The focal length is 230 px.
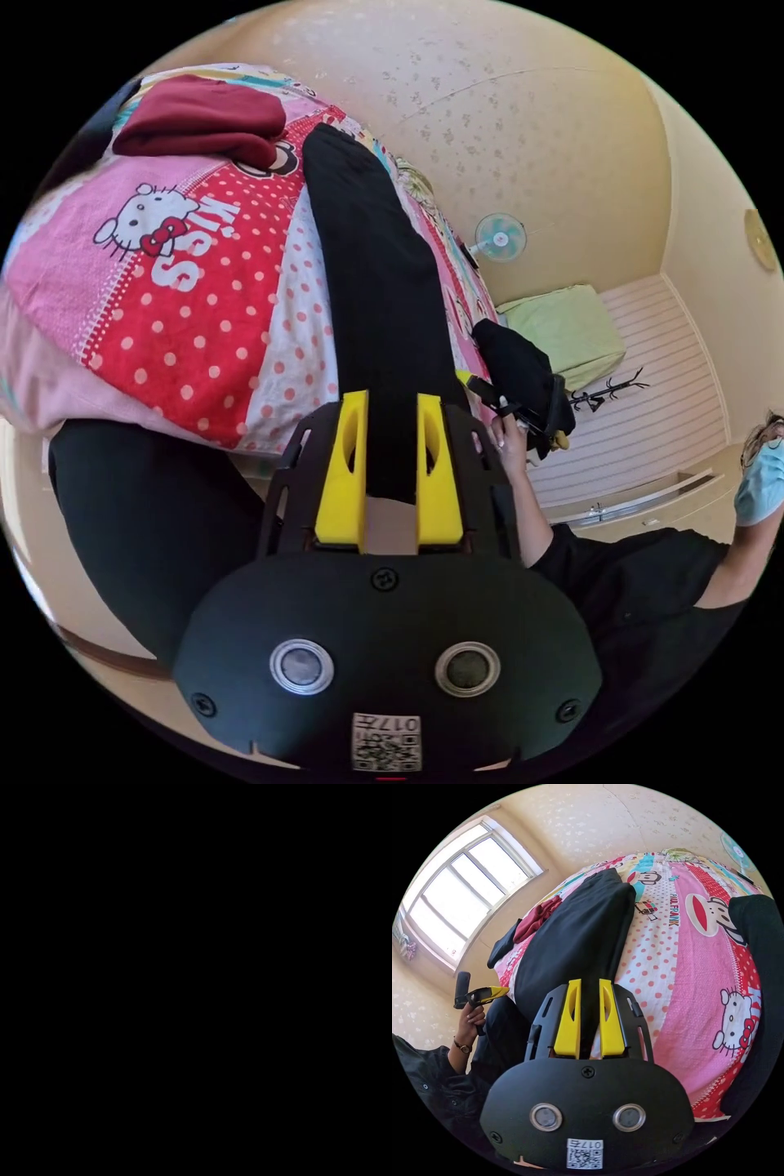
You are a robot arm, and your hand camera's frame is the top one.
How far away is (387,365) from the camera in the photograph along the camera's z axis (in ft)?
0.97
